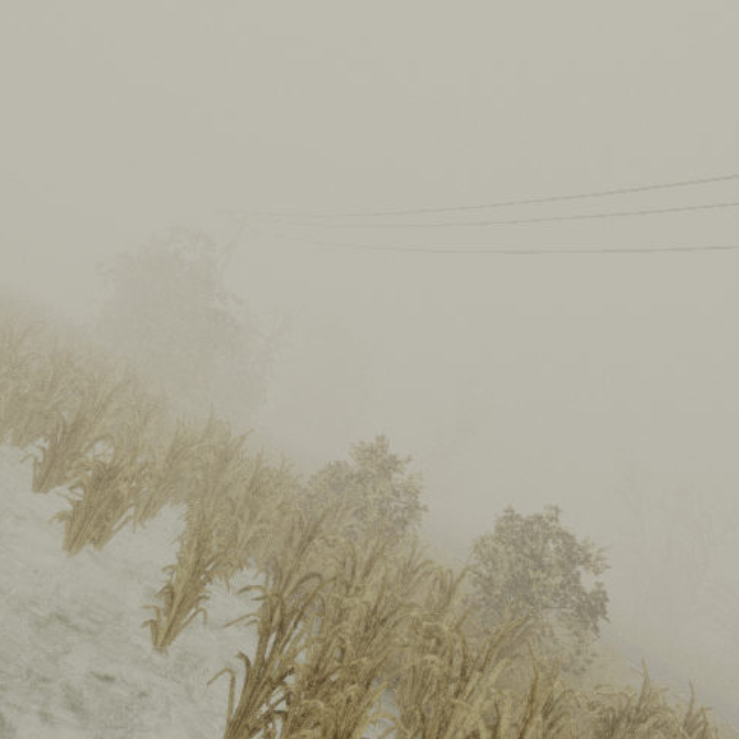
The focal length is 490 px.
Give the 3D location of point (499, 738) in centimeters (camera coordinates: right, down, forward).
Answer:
(86, 247, 316)

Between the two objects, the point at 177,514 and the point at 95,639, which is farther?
the point at 177,514

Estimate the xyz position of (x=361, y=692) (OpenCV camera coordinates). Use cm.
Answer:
(-7, 237, 340)

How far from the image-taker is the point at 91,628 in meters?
4.35

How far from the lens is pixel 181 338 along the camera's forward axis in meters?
20.3

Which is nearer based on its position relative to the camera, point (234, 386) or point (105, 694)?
point (105, 694)

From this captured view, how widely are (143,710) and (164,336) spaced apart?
63.1 feet

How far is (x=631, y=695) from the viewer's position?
5.50 metres

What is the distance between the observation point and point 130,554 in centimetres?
630

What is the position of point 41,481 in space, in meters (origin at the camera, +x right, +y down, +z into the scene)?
(-4.57, 1.57, 6.35)

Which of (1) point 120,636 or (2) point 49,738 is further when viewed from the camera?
(1) point 120,636

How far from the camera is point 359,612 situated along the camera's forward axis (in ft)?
14.1

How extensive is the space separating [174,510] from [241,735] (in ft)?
20.0

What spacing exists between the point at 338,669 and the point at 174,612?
1.82 metres

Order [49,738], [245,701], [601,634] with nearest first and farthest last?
1. [49,738]
2. [245,701]
3. [601,634]

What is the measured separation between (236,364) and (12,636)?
23.5m

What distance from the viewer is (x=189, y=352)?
20.8m

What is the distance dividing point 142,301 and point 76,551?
19.5 meters

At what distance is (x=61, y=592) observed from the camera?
184 inches

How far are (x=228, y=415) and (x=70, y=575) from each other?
817 inches

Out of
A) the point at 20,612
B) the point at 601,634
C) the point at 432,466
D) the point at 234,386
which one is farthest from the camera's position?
the point at 432,466
